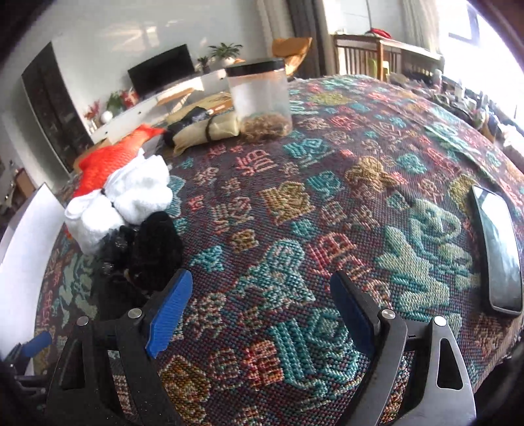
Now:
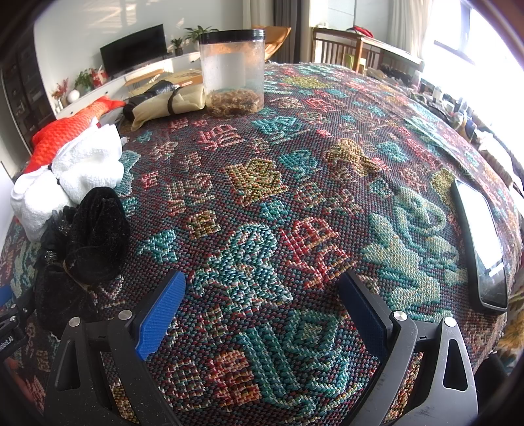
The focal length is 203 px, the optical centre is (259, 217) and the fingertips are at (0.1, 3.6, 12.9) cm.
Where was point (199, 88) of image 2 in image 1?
[232, 116]
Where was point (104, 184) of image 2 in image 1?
[157, 208]
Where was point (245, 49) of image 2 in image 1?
[269, 78]
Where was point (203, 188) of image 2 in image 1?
[243, 210]
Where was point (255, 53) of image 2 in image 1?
[278, 81]
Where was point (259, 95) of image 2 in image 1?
[287, 119]
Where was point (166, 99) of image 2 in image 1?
[204, 127]
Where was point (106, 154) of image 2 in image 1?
[156, 181]
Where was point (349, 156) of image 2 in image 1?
[369, 174]
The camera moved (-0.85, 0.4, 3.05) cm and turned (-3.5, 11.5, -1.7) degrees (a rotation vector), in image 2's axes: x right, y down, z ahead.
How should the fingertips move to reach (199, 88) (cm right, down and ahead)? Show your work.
In image 1: (232, 116)
Lens distortion: too large to triangulate
Depth by eye ~ 22.8 cm
Right of the camera ~ -8.2 cm
Down from the camera ~ -17.6 cm
From the fingertips = (right, down, depth) - fingertips = (-8.2, -17.6, 22.8) - (0.1, 3.6, 12.9) = (-8.3, -21.2, 9.9) cm
Is that point where the fingertips would close? no
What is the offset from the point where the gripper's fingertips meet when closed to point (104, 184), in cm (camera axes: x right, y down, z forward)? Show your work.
In image 1: (157, 208)
Lens distortion: too large to triangulate
Depth by eye ~ 14.5 cm
Right of the camera ~ -14.2 cm
Down from the camera ~ -3.0 cm
From the fingertips = (right, down, depth) - fingertips = (-14.2, -3.0, 14.5) - (0.1, 3.6, 12.9) = (-14.3, -6.6, 1.6) cm
Is that point where the fingertips would close? no
